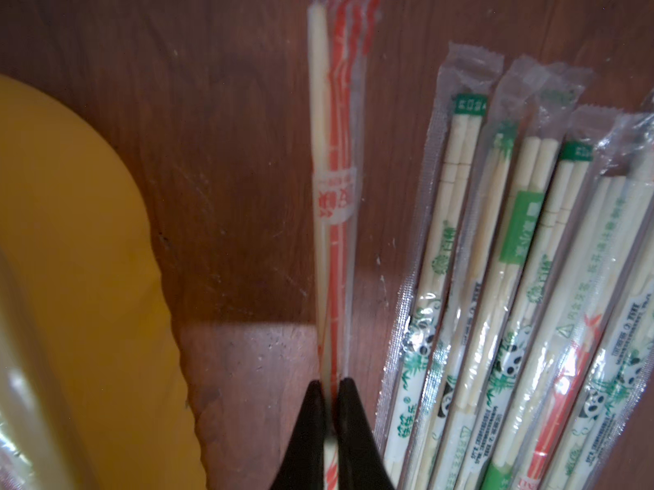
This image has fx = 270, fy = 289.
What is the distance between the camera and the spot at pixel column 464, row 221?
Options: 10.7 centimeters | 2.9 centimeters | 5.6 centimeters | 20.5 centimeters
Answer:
10.7 centimeters
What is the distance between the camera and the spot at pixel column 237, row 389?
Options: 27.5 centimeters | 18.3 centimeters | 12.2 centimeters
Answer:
12.2 centimeters
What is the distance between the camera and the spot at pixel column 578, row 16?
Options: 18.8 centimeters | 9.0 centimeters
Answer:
9.0 centimeters
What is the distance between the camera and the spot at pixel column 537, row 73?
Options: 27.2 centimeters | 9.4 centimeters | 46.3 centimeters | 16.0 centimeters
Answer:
9.4 centimeters
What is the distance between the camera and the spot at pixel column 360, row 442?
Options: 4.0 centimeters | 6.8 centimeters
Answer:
6.8 centimeters
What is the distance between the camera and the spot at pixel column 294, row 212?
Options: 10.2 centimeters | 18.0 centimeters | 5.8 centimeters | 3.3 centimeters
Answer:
10.2 centimeters
